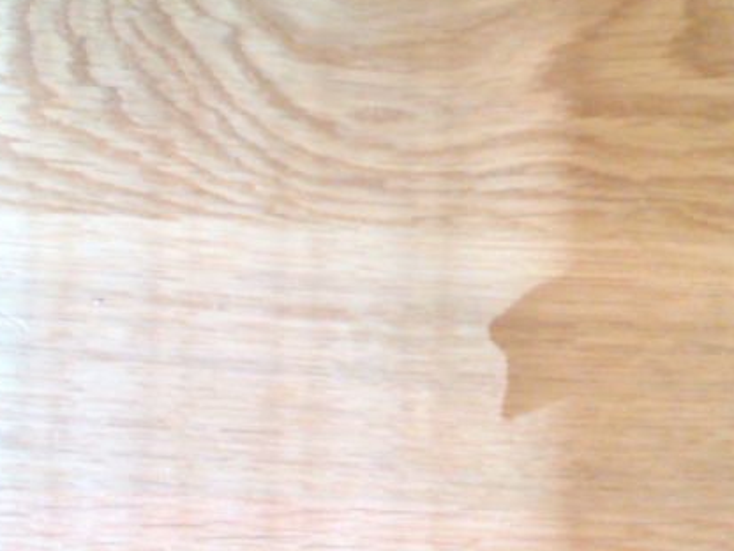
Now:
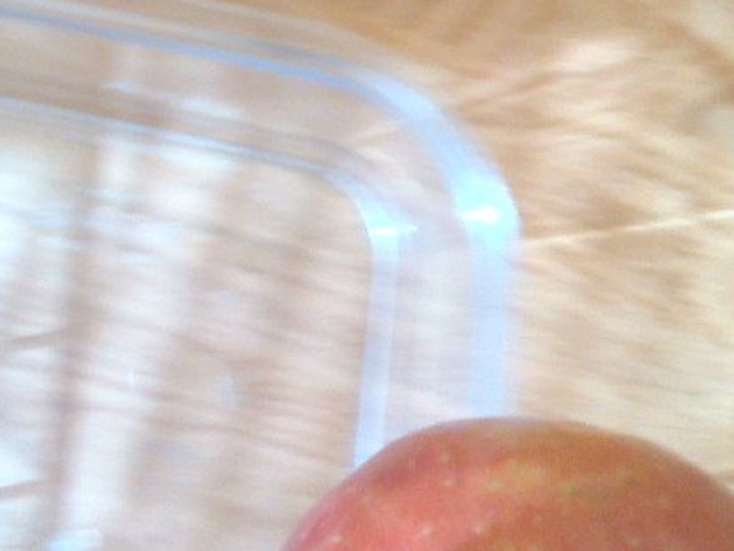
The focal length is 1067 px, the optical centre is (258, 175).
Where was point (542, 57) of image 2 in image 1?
out of view
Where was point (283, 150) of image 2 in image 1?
out of view
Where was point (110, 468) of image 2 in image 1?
out of view
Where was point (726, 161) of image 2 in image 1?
out of view
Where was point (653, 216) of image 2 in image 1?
out of view
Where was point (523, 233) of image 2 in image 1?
out of view
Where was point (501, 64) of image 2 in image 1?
out of view
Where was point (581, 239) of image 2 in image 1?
out of view
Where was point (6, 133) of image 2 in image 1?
out of view
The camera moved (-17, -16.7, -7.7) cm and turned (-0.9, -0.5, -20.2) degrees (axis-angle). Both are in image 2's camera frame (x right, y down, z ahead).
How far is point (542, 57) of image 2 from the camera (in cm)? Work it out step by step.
Same point in image 1: out of view, so can't triangulate
Estimated depth ≈ 30.8 cm
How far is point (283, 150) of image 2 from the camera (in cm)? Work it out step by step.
Same point in image 1: out of view, so can't triangulate
Estimated depth ≈ 29.7 cm
